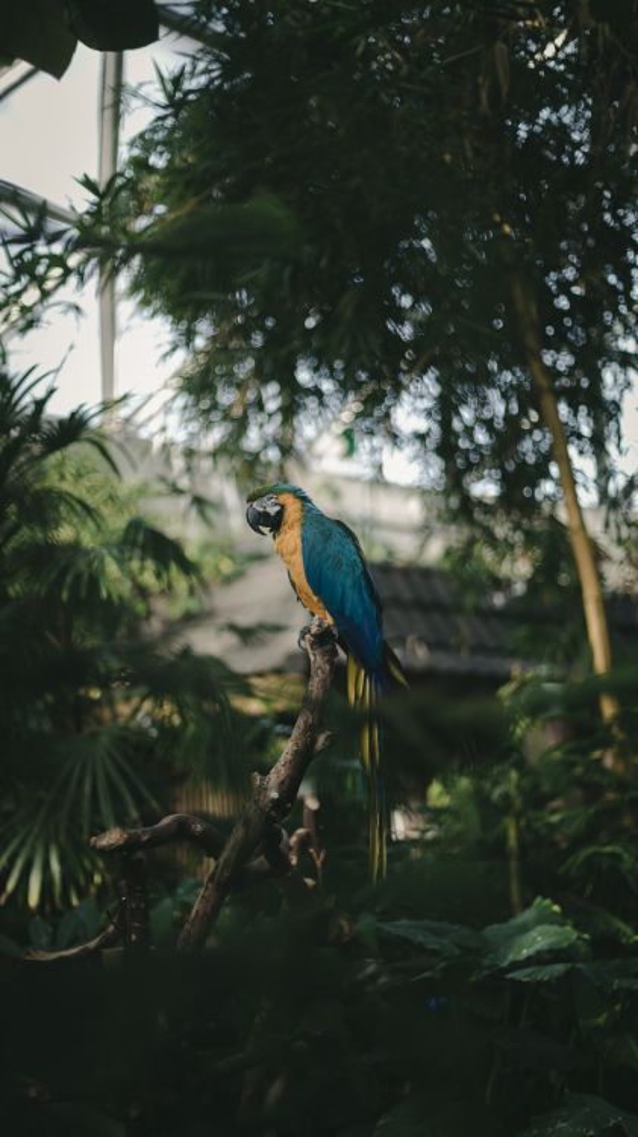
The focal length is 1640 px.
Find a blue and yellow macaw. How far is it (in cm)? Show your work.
Location: (340, 607)
Endpoints: (294, 485), (382, 873)
Span in pixels = √((382 − 294)² + (873 − 485)²) = 398 px
Actual span ≈ 86.9 cm
Depth = focal length × actual span / span in pixels = 1640 × 86.9 / 398 = 358.1 cm
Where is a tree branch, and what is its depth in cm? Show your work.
Location: (267, 792)
Endpoints: (191, 949), (334, 634)
Span in pixels = √((334 − 191)² + (949 − 634)²) = 346 px
Actual span ≈ 62.5 cm
Depth = focal length × actual span / span in pixels = 1640 × 62.5 / 346 = 296.2 cm
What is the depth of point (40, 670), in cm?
173.7
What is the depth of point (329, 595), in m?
3.579
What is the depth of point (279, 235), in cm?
169.4
